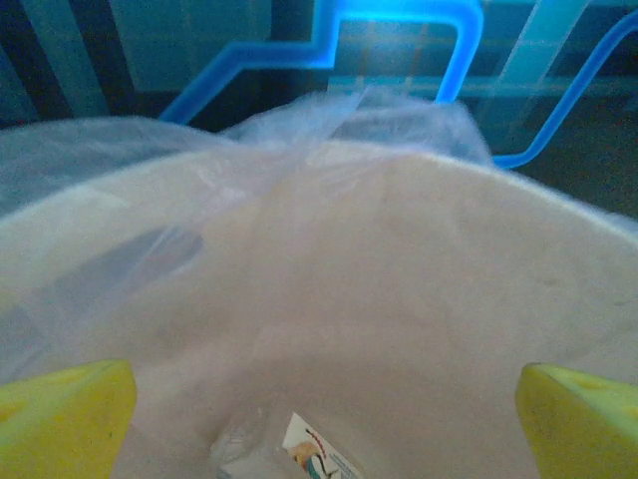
In the actual world, the spot at x=394, y=100 is how far from the spot at x=318, y=183 in meters?
Answer: 0.042 meters.
What's the depth to the spot at x=372, y=40 in meters?
Answer: 0.253 meters.
In this picture, how far from the camera is the spot at x=484, y=197 in meters?
Answer: 0.135 meters.
What is the true 3D distance from the spot at x=484, y=197 to the spot at x=600, y=179 in meters?
Answer: 0.388 meters.
Find which of the spot at x=18, y=407 and the spot at x=318, y=183 lies farther from the camera.
Answer: The spot at x=318, y=183.
Let me know whether the spot at x=600, y=179 is farther from the camera than 0.7 meters.
Answer: No.
For this image, determine the depth of the spot at x=394, y=100. I need it in meters.
Answer: 0.137 meters.
Check: the spot at x=250, y=344 nearer than 0.086 meters to camera?
Answer: No.
